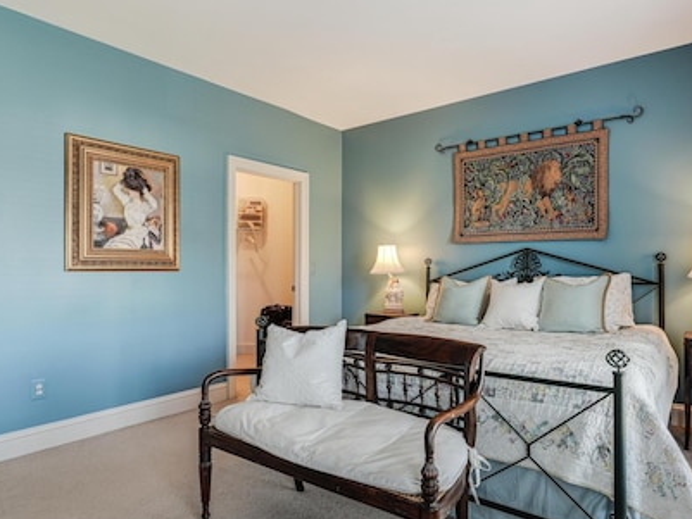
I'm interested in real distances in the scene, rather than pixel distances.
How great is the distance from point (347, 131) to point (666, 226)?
3.27 m

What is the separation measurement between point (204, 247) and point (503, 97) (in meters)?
2.94

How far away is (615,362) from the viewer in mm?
1562

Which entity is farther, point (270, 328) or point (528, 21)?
point (528, 21)

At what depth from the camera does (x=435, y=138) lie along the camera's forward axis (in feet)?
15.1

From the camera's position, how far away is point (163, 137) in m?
3.66

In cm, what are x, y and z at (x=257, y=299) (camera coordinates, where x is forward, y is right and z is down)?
(679, -129, 59)

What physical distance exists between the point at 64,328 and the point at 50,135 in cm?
126

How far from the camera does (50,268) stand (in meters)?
3.02

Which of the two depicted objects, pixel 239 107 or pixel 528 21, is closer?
pixel 528 21

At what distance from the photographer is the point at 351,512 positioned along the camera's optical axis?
2.18 meters

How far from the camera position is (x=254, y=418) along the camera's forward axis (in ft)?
6.48

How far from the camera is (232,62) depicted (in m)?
3.63

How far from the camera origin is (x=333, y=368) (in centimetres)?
213

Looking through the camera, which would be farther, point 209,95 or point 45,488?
point 209,95

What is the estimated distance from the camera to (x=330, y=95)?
431cm

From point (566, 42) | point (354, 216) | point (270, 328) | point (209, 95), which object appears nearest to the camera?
point (270, 328)

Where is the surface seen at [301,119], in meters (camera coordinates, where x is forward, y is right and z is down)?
(4.86, -0.47, -1.45)

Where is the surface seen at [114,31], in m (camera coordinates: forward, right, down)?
(3.18, -1.56, -1.53)

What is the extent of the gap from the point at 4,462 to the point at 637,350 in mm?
3624

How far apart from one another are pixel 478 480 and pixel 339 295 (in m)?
3.60

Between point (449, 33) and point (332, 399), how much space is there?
2.54 meters

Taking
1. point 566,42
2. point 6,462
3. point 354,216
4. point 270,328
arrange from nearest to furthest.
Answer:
point 270,328
point 6,462
point 566,42
point 354,216
